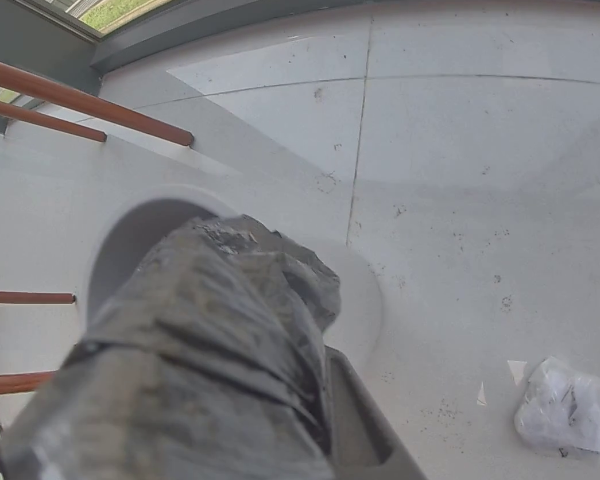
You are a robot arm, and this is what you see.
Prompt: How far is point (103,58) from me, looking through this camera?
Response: Around 0.605 meters.

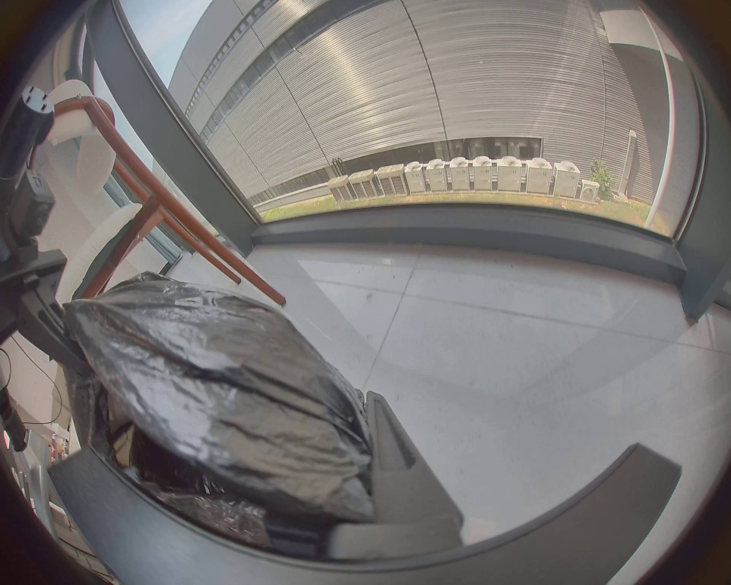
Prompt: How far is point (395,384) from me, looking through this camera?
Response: Around 0.288 meters.

